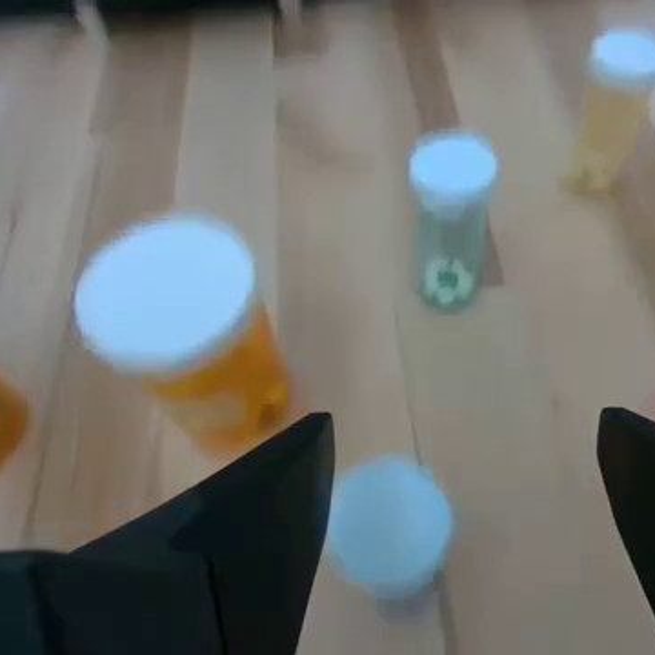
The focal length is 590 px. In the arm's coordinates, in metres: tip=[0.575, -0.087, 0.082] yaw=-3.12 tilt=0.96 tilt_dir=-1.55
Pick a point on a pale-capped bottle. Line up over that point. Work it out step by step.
Pale-capped bottle: pixel (390, 524)
Where the gripper would land: (447, 551)
Gap right in the image ~ -0.014 m
Gap up in the image ~ -0.011 m, after correcting for the viewing angle (in raw pixels, the point is above the landing spot)
Image right, in the arm's axes = (cos(yaw), sin(yaw)) = (cos(-3.12), sin(-3.12)) = (-1.000, -0.022)
Image up, in the arm's axes = (-sin(yaw), cos(yaw)) = (0.022, -1.000)
Move = gap right * image right + gap up * image up = -0.014 * (-1.000, -0.022) + (-0.011) * (0.022, -1.000) = (0.014, 0.011) m
Target = tip + move = (0.575, -0.087) + (0.014, 0.011) = (0.589, -0.076) m
Length of the move = sqrt(0.014**2 + 0.011**2) = 0.018 m
Lined up already (within 0.02 m)? 0.018 < 0.02, so yes
